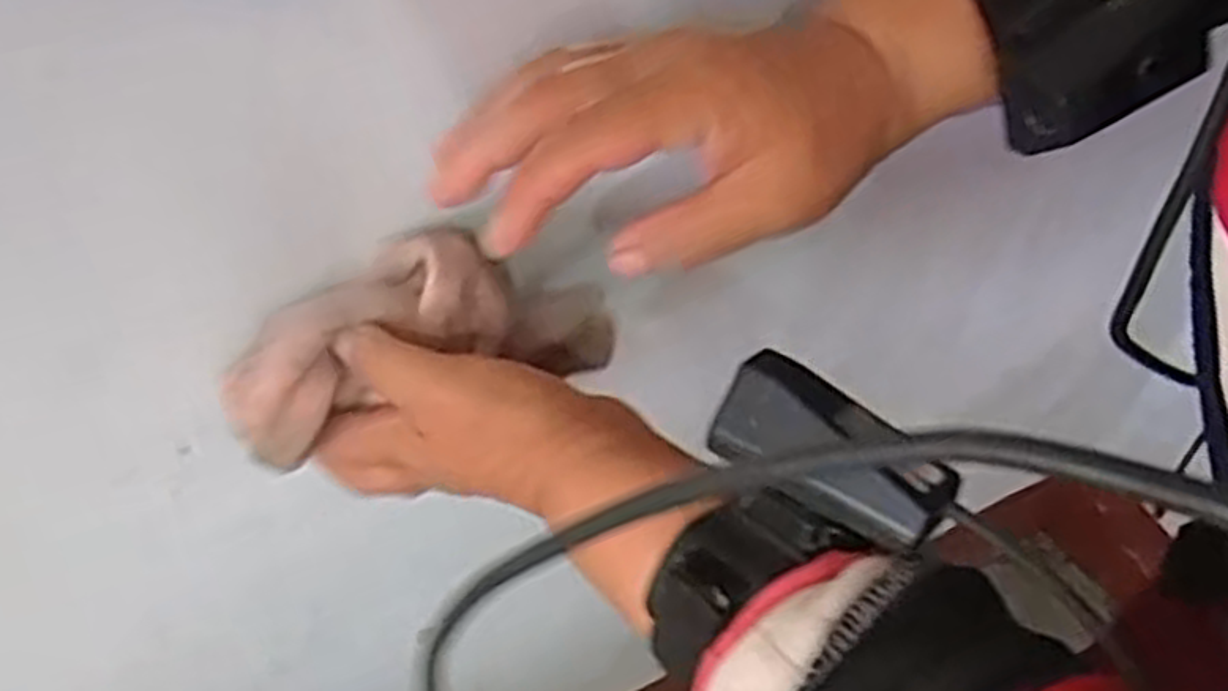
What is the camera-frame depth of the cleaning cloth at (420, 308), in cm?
39.9
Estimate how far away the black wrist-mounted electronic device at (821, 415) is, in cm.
31.2
